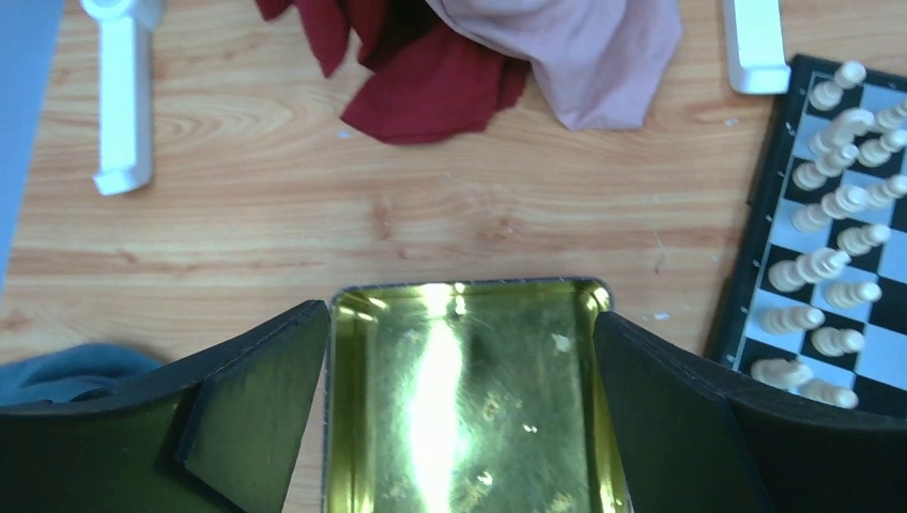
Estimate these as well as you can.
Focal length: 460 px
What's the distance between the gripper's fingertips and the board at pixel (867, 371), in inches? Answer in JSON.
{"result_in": 10.8}
